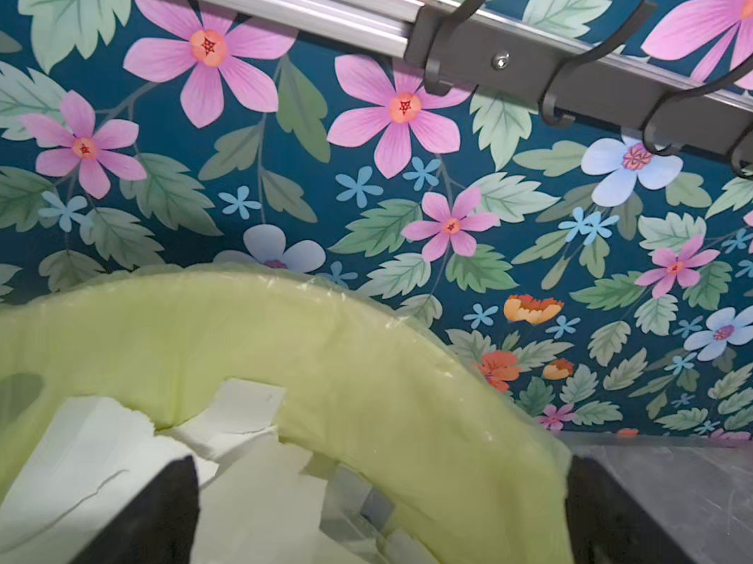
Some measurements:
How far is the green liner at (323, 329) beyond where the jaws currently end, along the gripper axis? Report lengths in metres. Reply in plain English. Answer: The green liner at (323, 329) is 0.116 m ahead.
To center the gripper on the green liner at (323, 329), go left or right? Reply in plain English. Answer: Left, as far as I can tell.
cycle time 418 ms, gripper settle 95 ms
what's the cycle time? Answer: 418 ms
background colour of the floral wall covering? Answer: dark teal blue
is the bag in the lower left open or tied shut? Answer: open
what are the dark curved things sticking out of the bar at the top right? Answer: hooks
